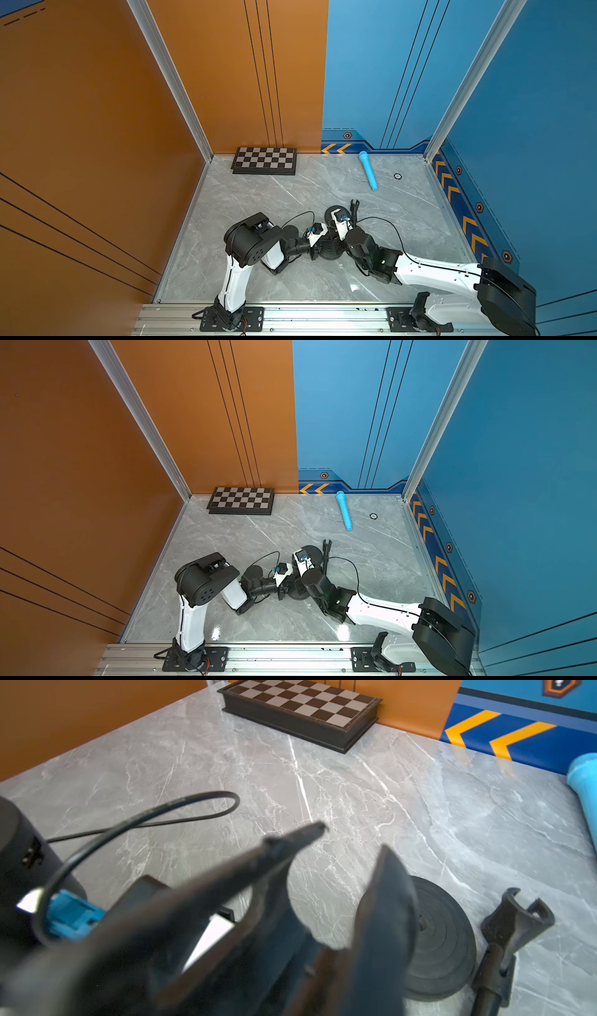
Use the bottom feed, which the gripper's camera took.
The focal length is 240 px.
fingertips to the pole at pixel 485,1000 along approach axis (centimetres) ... 5.6
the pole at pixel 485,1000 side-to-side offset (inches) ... right by 5.0
